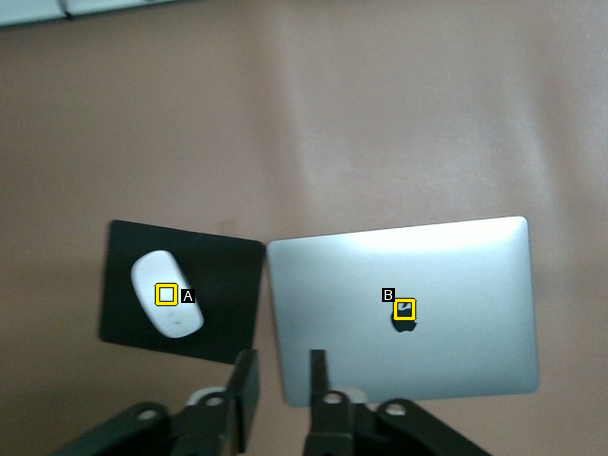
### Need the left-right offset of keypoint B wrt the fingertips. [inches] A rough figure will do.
5 in right

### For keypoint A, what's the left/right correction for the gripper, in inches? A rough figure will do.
6 in left

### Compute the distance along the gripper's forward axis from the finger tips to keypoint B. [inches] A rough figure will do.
11 in

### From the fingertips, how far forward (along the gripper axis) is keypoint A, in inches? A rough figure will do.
11 in

